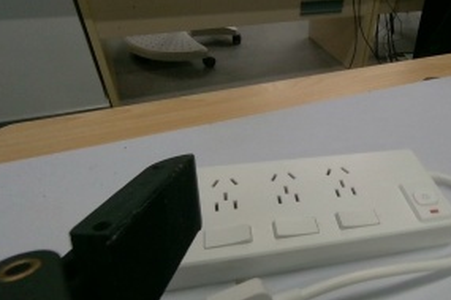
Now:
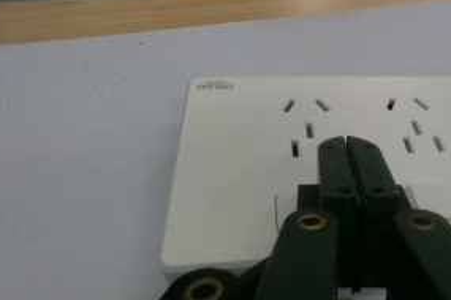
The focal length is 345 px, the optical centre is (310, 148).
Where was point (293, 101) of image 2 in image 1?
[217, 180]
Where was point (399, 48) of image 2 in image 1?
[296, 136]
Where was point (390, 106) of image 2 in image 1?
[273, 179]
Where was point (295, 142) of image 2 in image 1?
[217, 203]
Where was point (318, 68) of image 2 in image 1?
[241, 155]
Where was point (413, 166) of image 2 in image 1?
[280, 211]
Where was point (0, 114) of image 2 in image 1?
[39, 202]
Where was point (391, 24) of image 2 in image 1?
[293, 120]
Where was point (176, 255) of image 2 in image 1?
hidden
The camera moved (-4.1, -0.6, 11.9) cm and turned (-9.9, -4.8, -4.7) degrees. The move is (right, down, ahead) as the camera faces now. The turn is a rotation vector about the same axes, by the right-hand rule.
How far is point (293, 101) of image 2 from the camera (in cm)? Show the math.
In image 1: (217, 180)
Lens distortion: small
Corrected for the turn = (217, 180) rotated by (9.9, 4.8, 4.7) degrees = (248, 114)
Shift in x = 248 - 293 = -45 px
Pixels from centre = 248 - 310 = -62 px
Depth = (focal length * move right - pixels from centre * move ahead) / shift = (345 * (-4.1) - (-62) * 11.9) / (-45) = (-1414.5 - (-737.8)) / (-45) = -676.7 / (-45) = 15.0 cm
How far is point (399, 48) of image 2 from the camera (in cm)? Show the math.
In image 1: (296, 136)
Lens distortion: small
Corrected for the turn = (296, 136) rotated by (9.9, 4.8, 4.7) degrees = (329, 75)
Shift in x = 329 - 399 = -70 px
Pixels from centre = 329 - 310 = 19 px
Depth = (focal length * move right - pixels from centre * move ahead) / shift = (345 * (-4.1) - 19 * 11.9) / (-70) = (-1414.5 - 226.1) / (-70) = -1640.6 / (-70) = 23.4 cm
